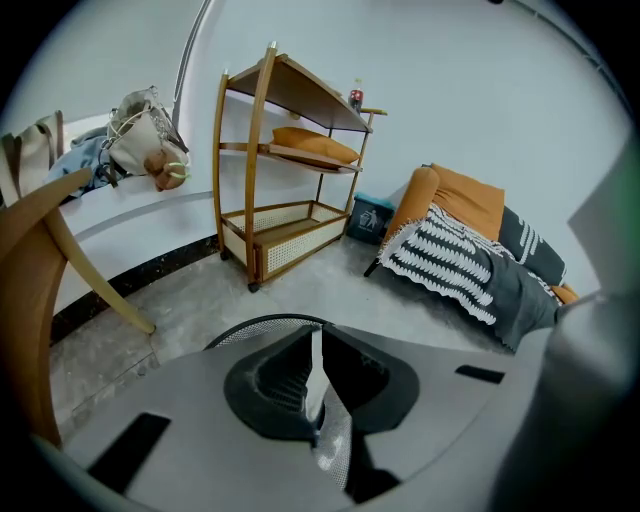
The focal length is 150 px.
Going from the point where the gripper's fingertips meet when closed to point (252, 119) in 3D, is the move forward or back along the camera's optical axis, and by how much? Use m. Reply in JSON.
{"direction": "forward", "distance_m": 0.133}

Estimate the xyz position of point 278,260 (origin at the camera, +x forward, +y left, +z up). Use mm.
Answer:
(543, 147, -22)

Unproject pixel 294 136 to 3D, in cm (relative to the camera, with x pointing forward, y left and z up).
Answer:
(47.4, 8.9, 43.9)

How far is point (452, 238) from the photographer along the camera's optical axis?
424 mm

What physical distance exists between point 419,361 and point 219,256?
76.2 cm

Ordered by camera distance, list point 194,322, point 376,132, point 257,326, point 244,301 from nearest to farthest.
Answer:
point 257,326
point 194,322
point 244,301
point 376,132

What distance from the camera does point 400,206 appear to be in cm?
49.1

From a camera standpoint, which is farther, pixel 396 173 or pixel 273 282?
pixel 396 173

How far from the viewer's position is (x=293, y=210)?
0.909m

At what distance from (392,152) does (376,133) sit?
183 millimetres

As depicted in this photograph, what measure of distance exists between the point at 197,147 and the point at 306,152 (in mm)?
362

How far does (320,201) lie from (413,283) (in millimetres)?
915

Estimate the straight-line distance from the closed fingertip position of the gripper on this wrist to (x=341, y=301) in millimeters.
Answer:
498

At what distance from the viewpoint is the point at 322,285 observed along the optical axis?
63.1 centimetres

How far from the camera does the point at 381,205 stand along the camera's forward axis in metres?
0.905

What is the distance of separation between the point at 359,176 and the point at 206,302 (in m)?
1.195

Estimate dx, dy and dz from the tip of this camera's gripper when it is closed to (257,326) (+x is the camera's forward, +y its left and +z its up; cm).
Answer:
(6.9, 8.8, -4.1)

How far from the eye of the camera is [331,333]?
9.1 centimetres

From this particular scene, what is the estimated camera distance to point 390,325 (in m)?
0.524

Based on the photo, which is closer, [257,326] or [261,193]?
[257,326]

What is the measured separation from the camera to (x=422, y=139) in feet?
2.492

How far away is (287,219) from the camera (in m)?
0.909

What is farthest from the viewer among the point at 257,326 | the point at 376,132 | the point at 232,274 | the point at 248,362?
the point at 376,132

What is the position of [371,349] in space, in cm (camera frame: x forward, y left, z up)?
(6.9, -2.8, -5.0)

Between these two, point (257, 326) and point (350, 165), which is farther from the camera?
point (350, 165)

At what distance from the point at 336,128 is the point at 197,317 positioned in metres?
1.105

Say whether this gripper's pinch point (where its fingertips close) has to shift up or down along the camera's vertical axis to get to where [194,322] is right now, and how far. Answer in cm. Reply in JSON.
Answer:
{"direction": "down", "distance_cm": 15.7}
